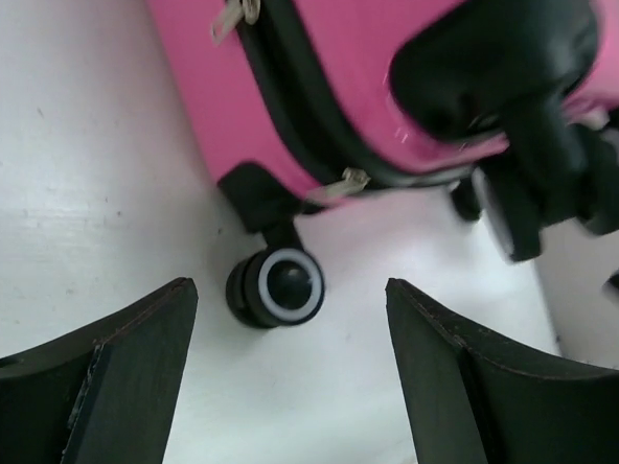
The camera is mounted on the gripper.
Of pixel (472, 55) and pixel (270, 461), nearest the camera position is pixel (472, 55).
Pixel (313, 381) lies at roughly 30.9 centimeters from the camera.
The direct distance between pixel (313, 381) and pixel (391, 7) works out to 25.1 centimeters.
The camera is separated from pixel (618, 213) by 16.9 centimeters.
